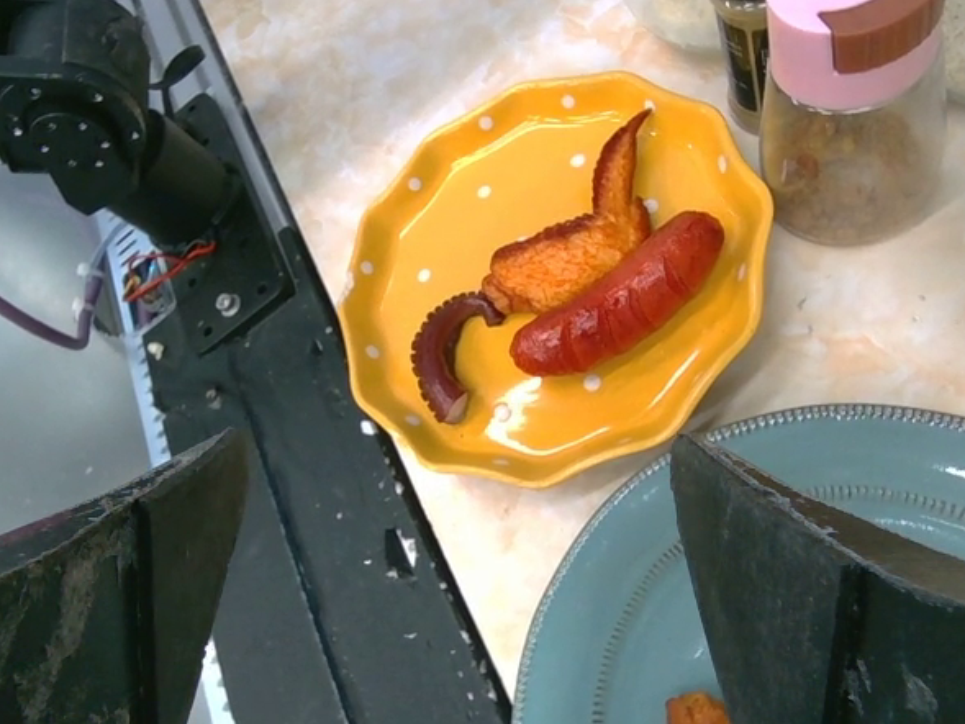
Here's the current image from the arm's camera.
Query: If pixels are streamed from the bottom row upward, does the pink lid arrive before the sausage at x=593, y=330?
Result: no
Query: To bring the pink lid horizontally closer to the sausage, is moving it leftward in the image the wrong way?
Result: no
Query: If sunlight bounced off a mirror at the pink lid and landed on the sausage, which way in the frame would the reflected light travel, left or right?
Result: left
Query: Turn the image a quarter turn counterclockwise. Which of the sausage or the pink lid would then be further right?
Result: the sausage
